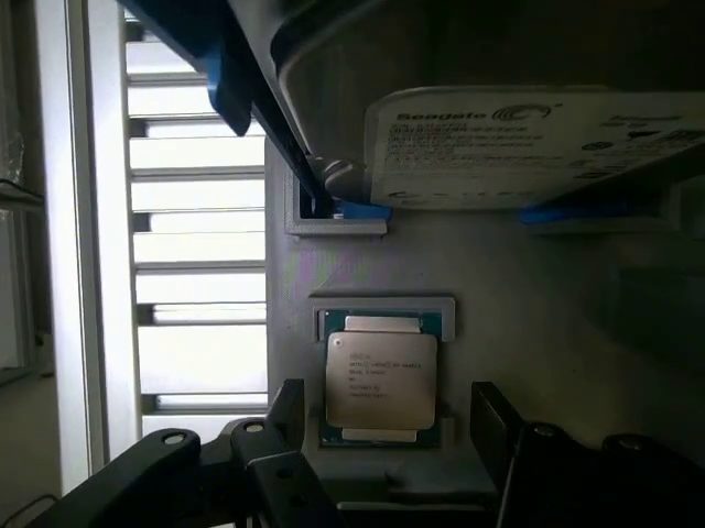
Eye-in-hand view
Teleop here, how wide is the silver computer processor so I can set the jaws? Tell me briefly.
Edge to edge, the silver computer processor spans 4.2 cm.
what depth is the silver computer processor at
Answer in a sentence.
In camera coordinates, the silver computer processor has a depth of 16.4 cm.
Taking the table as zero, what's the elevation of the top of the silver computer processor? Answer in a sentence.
Measured up from the table, the highest point of the silver computer processor is at 1.8 cm.
